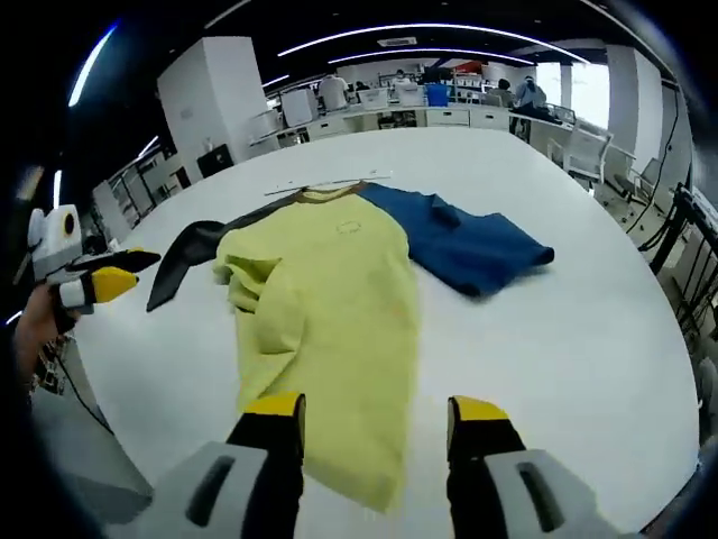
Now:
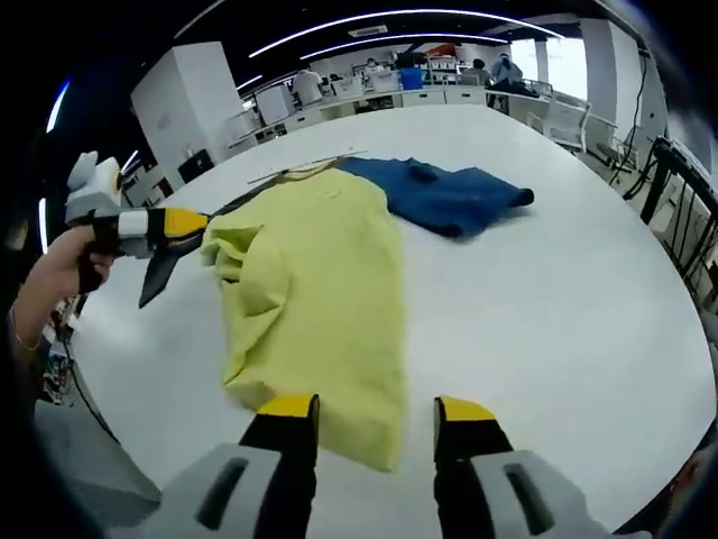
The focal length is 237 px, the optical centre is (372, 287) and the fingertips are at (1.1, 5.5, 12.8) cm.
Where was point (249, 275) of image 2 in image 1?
[265, 316]
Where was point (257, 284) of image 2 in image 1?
[273, 327]
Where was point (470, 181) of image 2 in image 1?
[494, 231]
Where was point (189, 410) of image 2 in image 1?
[198, 433]
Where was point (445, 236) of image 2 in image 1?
[464, 293]
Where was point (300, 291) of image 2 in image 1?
[315, 334]
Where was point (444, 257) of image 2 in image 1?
[461, 315]
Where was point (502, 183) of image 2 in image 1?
[525, 237]
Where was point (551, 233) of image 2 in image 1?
[568, 294]
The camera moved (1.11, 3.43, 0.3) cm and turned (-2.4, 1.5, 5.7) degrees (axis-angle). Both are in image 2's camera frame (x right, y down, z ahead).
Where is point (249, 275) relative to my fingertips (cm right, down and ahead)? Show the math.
In image 1: (265, 316)
Lens distortion: too large to triangulate
Depth by eye ≈ 17.8 cm
Right of the camera ≈ -10.2 cm
Down from the camera ≈ -1.0 cm
From the fingertips = (right, down, depth) - fingertips = (-10.2, -1.0, 17.8) - (1.1, 5.5, 12.8) = (-11.3, -6.5, 5.0) cm
Between the fingers? no
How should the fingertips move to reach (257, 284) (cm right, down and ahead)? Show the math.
In image 1: (273, 327)
Lens distortion: too large to triangulate
Depth by eye ≈ 17.7 cm
Right of the camera ≈ -9.4 cm
Down from the camera ≈ -0.2 cm
From the fingertips = (right, down, depth) - fingertips = (-9.4, -0.2, 17.7) - (1.1, 5.5, 12.8) = (-10.5, -5.7, 4.9) cm
Between the fingers? no
